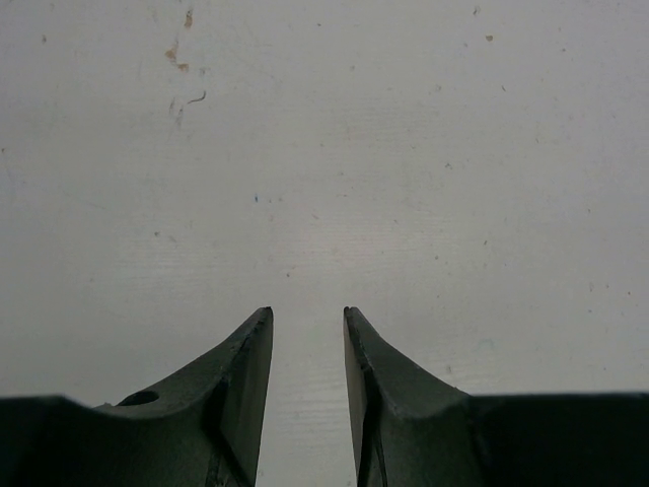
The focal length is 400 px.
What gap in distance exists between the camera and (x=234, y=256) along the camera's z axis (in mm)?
296

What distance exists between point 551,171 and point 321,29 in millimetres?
229

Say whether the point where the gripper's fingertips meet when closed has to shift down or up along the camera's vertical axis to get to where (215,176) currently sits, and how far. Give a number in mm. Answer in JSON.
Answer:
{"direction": "up", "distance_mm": 78}

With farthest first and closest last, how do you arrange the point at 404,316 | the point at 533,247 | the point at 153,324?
the point at 533,247, the point at 404,316, the point at 153,324

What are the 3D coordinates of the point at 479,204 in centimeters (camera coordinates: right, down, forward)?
(12.2, -3.5, 32.6)

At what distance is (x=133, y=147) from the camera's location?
295 mm

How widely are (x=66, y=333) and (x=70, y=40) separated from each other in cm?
21.9

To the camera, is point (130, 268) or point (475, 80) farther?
point (475, 80)

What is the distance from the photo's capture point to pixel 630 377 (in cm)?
32.8

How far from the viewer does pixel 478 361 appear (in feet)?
1.025

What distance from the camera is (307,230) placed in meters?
0.305

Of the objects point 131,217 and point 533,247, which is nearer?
point 131,217

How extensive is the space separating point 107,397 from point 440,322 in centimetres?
25.0

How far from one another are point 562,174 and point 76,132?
393 millimetres

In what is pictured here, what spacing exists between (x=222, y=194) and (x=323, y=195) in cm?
7.7

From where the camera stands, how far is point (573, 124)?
0.346 meters

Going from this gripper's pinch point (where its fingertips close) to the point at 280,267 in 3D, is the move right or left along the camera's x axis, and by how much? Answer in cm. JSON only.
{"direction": "left", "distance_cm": 3.0}

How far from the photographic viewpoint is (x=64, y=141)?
0.948ft

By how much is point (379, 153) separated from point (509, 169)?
0.371ft

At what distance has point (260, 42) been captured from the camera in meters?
0.316

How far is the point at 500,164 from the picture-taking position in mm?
332

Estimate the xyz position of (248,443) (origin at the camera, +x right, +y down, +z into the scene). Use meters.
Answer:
(-0.020, 0.048, 0.095)

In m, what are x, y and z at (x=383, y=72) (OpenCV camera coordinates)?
(0.044, -0.145, 0.327)

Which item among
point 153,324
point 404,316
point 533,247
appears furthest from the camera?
point 533,247

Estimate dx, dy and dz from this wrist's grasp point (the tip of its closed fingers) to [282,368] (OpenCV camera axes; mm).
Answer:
(-28, 66, 144)

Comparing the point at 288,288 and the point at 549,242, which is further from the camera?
the point at 549,242

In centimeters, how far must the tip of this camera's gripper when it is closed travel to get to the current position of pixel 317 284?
15.4
